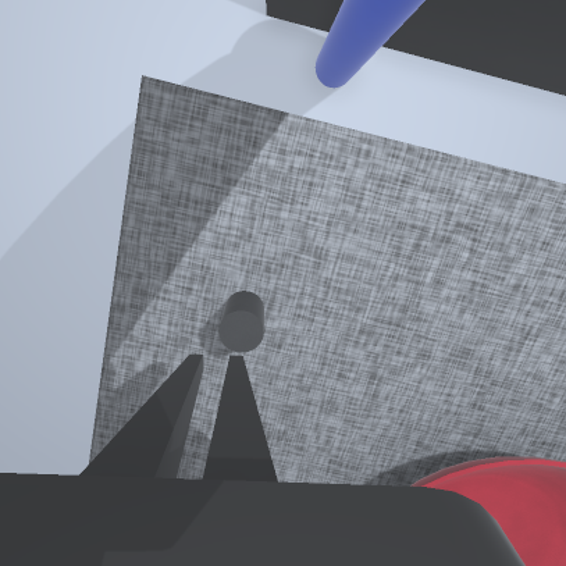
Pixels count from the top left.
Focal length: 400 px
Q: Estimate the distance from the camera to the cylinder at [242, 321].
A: 18.9 cm.
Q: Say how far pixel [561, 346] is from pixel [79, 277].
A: 106.9 cm.
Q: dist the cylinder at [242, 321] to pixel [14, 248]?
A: 107.6 cm.
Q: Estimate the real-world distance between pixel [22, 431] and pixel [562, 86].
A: 168.0 cm.
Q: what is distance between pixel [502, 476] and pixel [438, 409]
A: 6.0 cm.
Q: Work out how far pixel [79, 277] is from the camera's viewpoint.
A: 103.5 cm.
